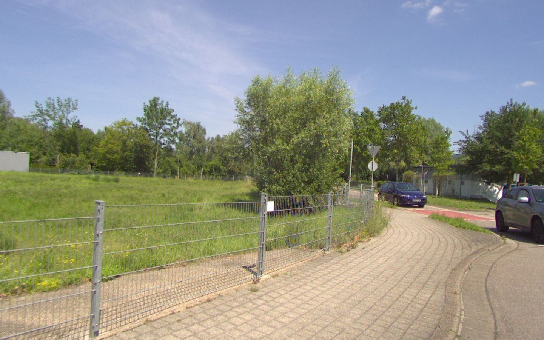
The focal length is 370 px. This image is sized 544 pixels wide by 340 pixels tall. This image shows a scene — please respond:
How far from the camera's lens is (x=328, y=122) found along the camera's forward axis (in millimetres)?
17102

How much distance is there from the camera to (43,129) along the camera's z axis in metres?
63.5

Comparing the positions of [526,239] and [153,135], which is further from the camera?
[153,135]

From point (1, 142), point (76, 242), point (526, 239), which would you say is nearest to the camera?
point (76, 242)

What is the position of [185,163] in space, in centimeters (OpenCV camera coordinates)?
(-1808, -123, 7785)

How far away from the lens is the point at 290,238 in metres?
7.65

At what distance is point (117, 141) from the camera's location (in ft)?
200

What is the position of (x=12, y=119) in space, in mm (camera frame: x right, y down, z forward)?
(-45006, -8490, 63294)

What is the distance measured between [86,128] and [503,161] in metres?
72.0

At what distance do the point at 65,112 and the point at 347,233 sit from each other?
7057 centimetres

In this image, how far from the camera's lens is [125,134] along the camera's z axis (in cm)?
6314

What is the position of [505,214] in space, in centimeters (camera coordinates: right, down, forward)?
(792, 144, 1306)

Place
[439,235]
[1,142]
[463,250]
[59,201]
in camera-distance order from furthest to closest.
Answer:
1. [1,142]
2. [59,201]
3. [439,235]
4. [463,250]

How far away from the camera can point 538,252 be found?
859 centimetres

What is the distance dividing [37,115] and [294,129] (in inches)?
2479

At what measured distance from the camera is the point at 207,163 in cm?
7637

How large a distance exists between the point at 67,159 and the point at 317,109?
60.5m

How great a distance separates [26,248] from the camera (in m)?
8.04

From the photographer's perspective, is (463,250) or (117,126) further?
(117,126)

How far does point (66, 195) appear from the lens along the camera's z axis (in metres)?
23.4

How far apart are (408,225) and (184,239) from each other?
7.16 meters

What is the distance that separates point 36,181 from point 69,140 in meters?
40.2

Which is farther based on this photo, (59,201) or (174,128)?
(174,128)
